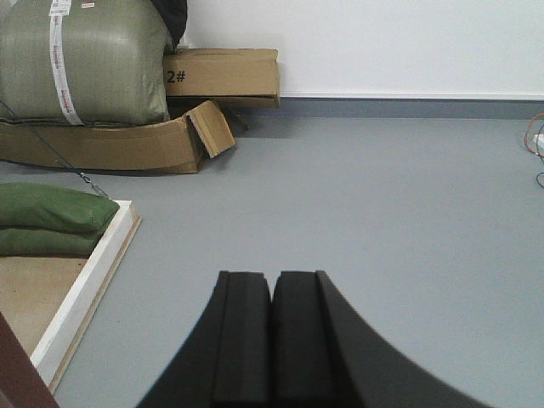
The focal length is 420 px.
What's the depth of the spot at pixel column 220, row 31 in this frame? [feet]
Approximately 6.6 ft.
farther from camera: the spot at pixel column 88, row 297 than the large green sack at column 86, row 64? (Y/N)
N.
Does the spot at pixel column 482, row 267 appear closer to the camera than the spot at pixel column 480, row 102 in this picture? (Y/N)
Y.
distance camera the spot at pixel column 236, row 291
[feet]
Approximately 0.4 ft.
